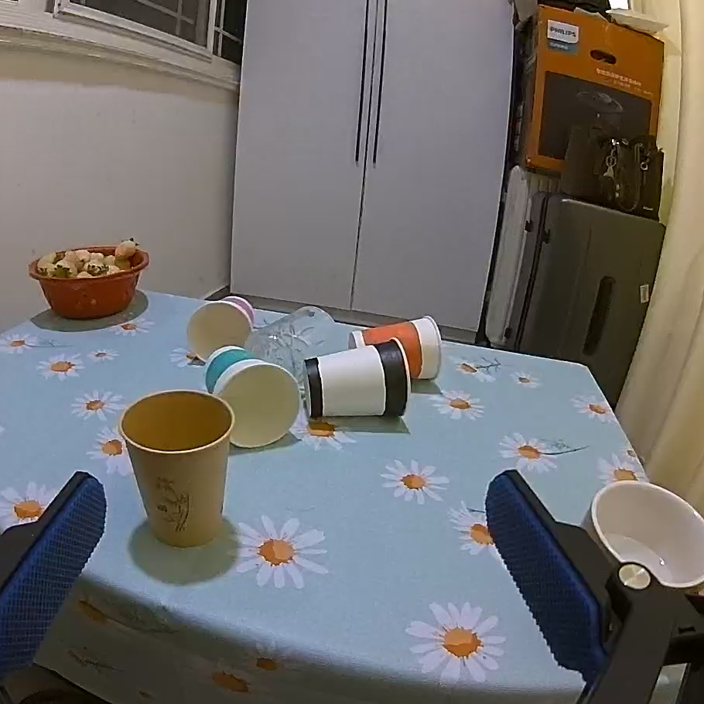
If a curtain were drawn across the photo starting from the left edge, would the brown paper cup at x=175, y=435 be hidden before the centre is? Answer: yes
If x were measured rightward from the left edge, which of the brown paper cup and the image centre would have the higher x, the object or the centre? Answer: the centre
